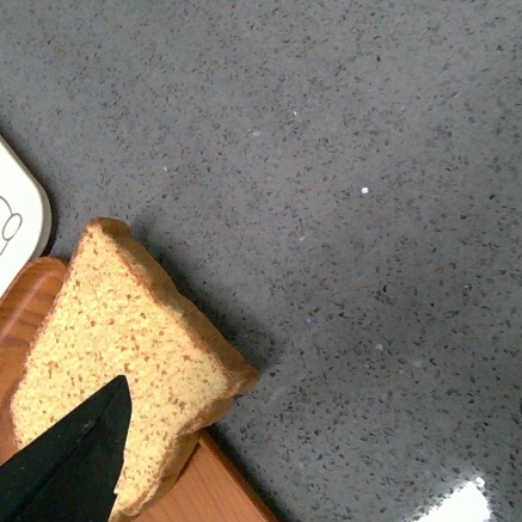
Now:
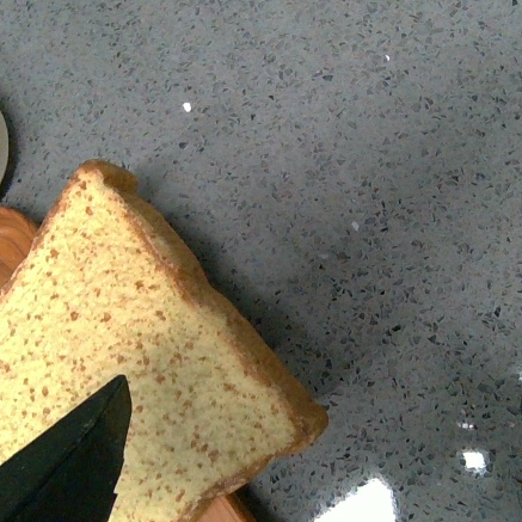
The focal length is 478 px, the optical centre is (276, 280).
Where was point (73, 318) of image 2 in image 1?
[92, 325]
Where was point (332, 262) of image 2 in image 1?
[269, 267]
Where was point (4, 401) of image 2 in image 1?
[56, 389]
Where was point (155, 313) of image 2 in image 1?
[140, 314]
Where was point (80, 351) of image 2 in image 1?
[98, 347]
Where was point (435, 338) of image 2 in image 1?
[343, 314]
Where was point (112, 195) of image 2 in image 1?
[108, 239]
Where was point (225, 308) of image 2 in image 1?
[185, 306]
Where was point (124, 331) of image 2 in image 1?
[123, 329]
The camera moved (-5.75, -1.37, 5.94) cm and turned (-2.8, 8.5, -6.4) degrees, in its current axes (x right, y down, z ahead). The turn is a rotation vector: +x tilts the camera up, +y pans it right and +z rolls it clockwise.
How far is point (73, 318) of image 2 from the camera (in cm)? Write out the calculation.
Same point in image 1: (92, 325)
Lens distortion: small
Without the rotation = (92, 325) rotated by (2.8, -8.5, 6.4) degrees = (3, 278)
Shift in x = 3 - 73 = -70 px
Pixels from centre = 3 - 276 = -273 px
Depth = (focal length · move right - pixels from centre · move ahead) / shift = (478 · (-5.75) - (-273) · 5.94) / (-70) = (-2748.5 - (-1621.62)) / (-70) = -1126.88 / (-70) = 16.1 cm
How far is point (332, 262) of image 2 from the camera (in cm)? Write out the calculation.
Same point in image 1: (269, 267)
Lens distortion: small
Without the rotation = (269, 267) rotated by (2.8, -8.5, 6.4) degrees = (200, 239)
Shift in x = 200 - 332 = -132 px
Pixels from centre = 200 - 276 = -76 px
Depth = (focal length · move right - pixels from centre · move ahead) / shift = (478 · (-5.75) - (-76) · 5.94) / (-132) = (-2748.5 - (-451.44)) / (-132) = -2297.06 / (-132) = 17.4 cm
